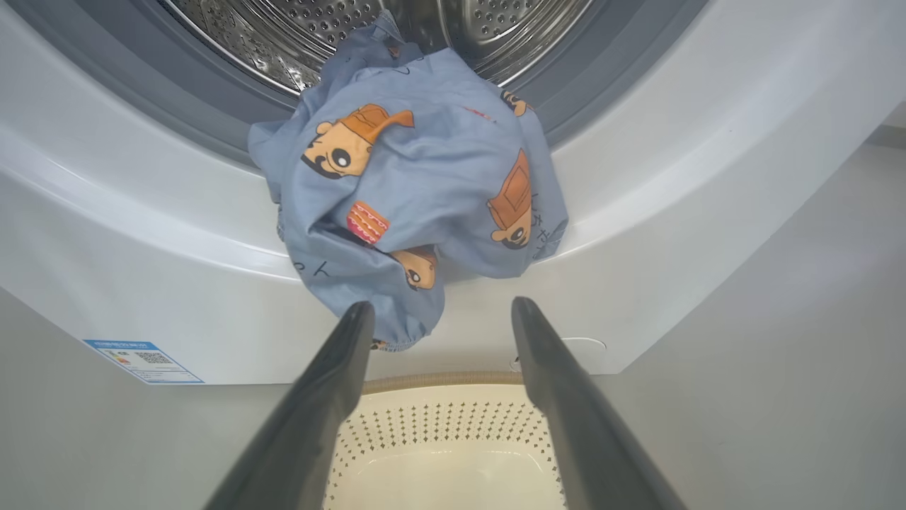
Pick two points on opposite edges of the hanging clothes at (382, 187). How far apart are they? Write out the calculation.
Actual size ≈ 13.6 cm
Edges: (286, 249), (519, 99)
Size in the image = √((519 − 286)² + (249 − 99)²) = 277 px
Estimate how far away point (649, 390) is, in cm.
42.5
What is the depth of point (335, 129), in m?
0.138
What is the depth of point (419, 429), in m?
0.340
